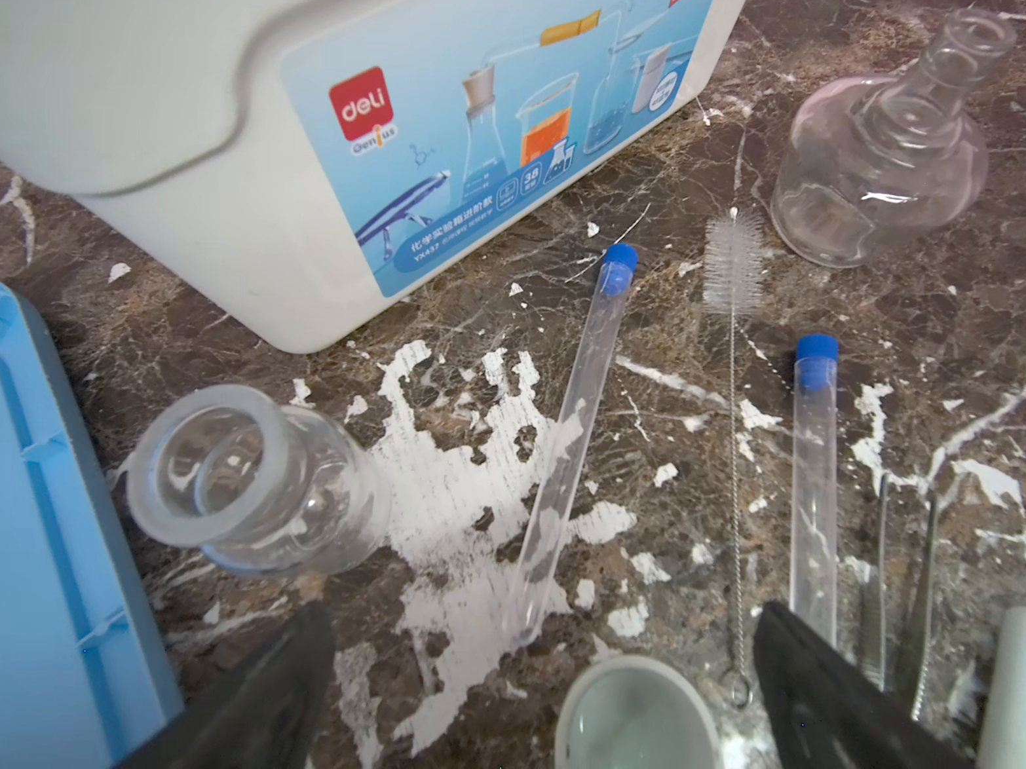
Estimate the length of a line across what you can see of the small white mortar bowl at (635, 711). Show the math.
Actual size ≈ 4.1 cm
Edges: (561, 712), (709, 712)
Size in the image = 709 - 561 = 148 px
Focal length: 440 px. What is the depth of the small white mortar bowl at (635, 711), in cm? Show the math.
Depth = focal length × actual size / size in the image = 440 × 4.1 / 148 = 12.2 cm
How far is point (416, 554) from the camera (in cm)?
16.7
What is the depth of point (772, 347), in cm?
20.5
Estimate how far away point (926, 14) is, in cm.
30.5
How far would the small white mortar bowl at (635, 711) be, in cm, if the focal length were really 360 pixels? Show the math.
Depth = focal length × actual size / size in the image = 360 × 4.1 / 148 = 10.0 cm
